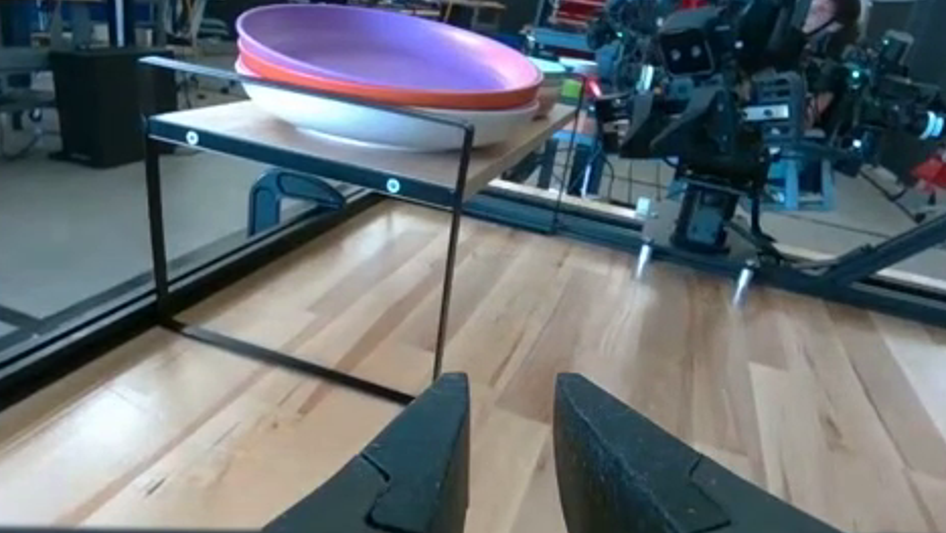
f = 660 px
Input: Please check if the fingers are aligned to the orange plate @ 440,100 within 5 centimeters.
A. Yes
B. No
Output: A. Yes
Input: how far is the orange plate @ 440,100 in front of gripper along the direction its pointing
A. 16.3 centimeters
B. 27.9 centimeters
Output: B. 27.9 centimeters
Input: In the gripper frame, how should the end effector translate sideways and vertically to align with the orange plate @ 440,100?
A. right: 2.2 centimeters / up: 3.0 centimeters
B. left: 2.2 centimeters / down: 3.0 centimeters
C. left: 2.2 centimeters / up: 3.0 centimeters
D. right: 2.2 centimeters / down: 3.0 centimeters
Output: C. left: 2.2 centimeters / up: 3.0 centimeters
